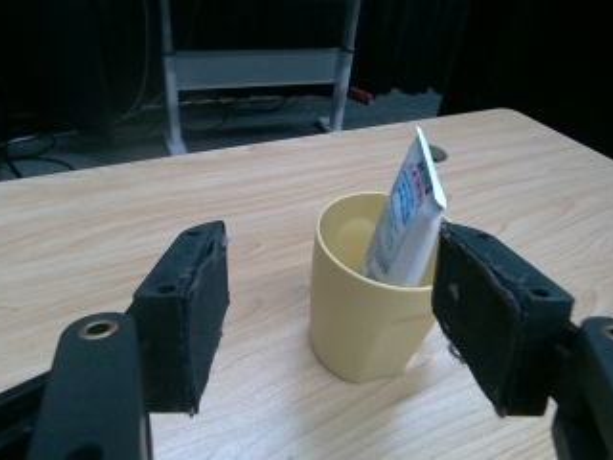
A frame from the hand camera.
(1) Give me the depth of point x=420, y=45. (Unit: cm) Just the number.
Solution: 236.5
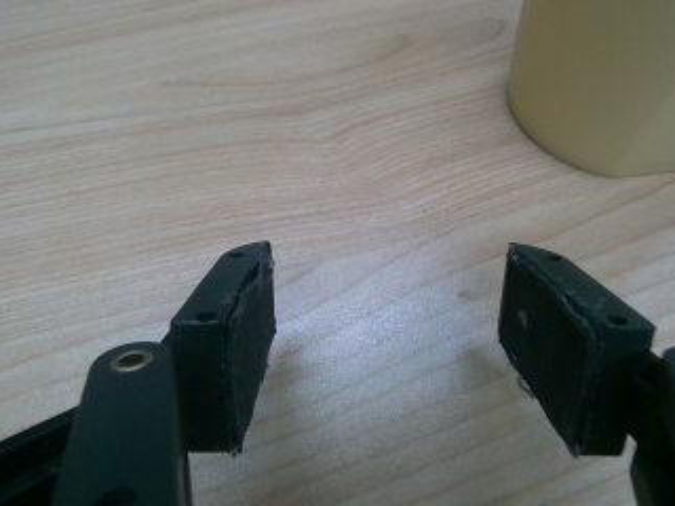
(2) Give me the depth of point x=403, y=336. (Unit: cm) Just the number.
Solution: 11.6
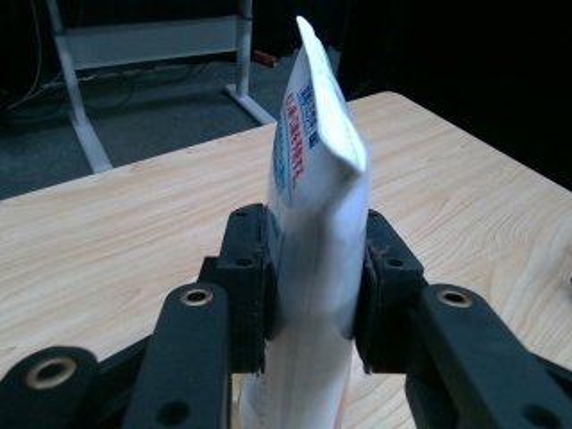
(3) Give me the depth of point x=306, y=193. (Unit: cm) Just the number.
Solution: 7.1
